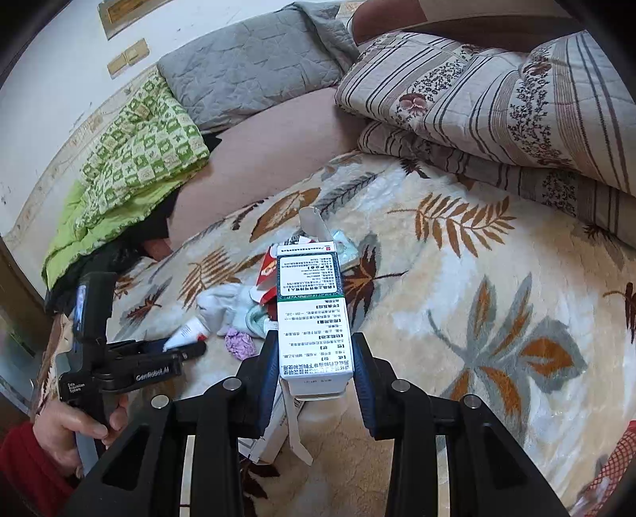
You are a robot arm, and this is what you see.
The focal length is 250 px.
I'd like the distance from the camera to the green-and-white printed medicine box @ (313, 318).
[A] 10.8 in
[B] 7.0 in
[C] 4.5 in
[C]
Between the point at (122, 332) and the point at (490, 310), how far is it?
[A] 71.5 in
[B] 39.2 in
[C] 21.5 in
[C]
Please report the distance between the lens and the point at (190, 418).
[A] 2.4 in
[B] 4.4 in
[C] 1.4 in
[A]
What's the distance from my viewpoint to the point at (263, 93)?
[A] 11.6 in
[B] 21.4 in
[B]
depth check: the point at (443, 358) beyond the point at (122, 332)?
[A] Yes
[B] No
[B]
